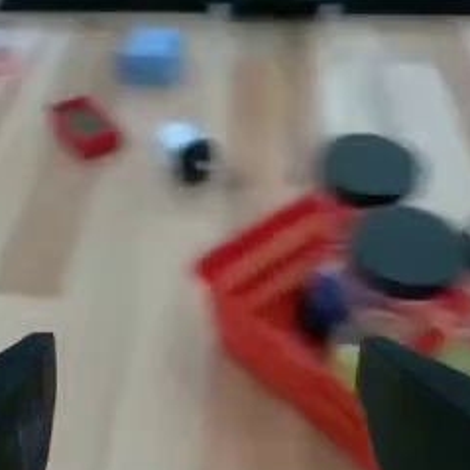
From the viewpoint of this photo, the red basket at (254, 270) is 12.9 in away.
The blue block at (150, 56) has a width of 2.0 in.
